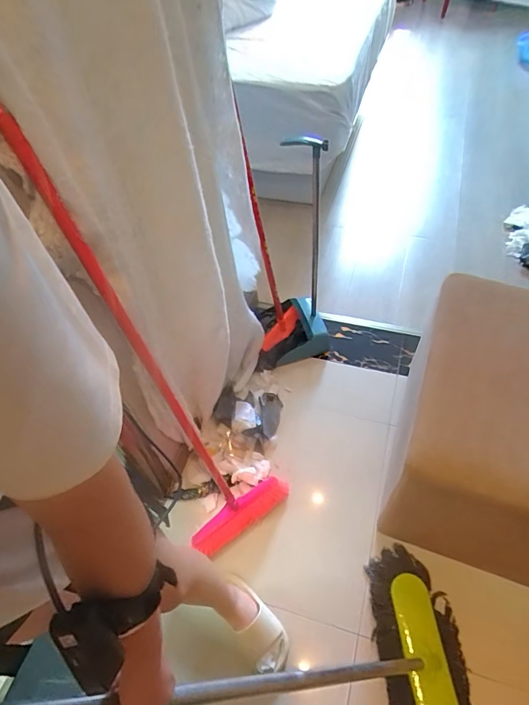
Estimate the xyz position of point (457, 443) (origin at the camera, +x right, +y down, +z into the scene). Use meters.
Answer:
(0.416, 0.198, 0.889)

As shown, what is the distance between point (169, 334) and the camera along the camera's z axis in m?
1.115

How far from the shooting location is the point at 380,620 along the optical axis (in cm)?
99.3

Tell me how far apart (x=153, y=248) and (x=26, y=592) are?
70.9cm

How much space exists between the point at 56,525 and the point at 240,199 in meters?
1.008

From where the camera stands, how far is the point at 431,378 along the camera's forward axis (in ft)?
3.270

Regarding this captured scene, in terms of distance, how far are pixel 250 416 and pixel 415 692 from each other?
0.788 meters

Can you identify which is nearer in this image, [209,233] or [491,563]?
[209,233]

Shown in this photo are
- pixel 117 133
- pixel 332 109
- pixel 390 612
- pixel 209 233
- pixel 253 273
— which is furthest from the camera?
pixel 332 109

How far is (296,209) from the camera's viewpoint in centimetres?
208.7

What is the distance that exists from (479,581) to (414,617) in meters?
0.223

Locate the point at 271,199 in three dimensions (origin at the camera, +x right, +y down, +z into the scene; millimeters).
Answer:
(35, -773, 2154)

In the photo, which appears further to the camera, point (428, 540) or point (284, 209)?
point (284, 209)

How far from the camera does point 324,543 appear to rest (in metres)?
1.147

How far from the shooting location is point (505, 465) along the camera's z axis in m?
0.826

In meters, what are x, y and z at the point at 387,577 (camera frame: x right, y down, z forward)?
(0.316, 0.581, 1.043)

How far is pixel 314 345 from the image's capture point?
1.494 m

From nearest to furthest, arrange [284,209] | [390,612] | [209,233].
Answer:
[209,233]
[390,612]
[284,209]

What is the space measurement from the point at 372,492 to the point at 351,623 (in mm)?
344

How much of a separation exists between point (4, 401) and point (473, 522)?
0.986 m

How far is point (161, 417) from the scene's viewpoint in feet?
3.344

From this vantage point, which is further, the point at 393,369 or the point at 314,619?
the point at 393,369

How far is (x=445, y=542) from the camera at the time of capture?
3.413 ft
